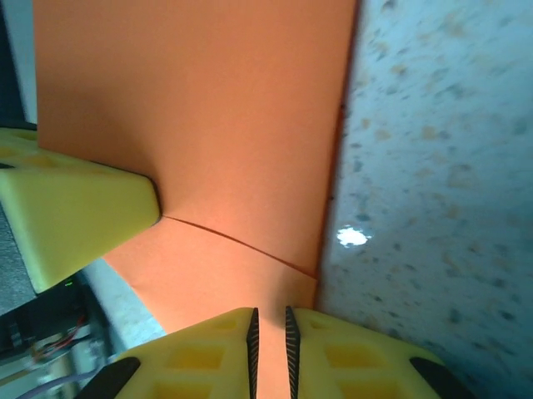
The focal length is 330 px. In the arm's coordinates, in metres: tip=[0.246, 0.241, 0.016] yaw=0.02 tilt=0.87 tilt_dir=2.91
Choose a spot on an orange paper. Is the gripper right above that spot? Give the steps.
Orange paper: at (191, 274)
Going straight down, the gripper lands at: (281, 318)
Offset right in the picture ≈ -0.034 m
Offset up in the picture ≈ 0.005 m
Picture right, in the arm's axes = (cos(yaw), sin(yaw)) = (cos(0.02), sin(0.02)) = (1.000, 0.020)
Picture up, in the arm's axes = (-sin(yaw), cos(yaw)) = (-0.020, 1.000)
Move = offset right × picture right + offset up × picture up = -0.034 × (1.000, 0.020) + 0.005 × (-0.020, 1.000) = (-0.034, 0.004) m
Target = tip + move = (0.246, 0.241) + (-0.034, 0.004) = (0.212, 0.245) m
Distance to move = √((-0.034)² + 0.004²) = 0.034 m
Lined up (within 0.02 m)? 0.034 ≥ 0.02, so no
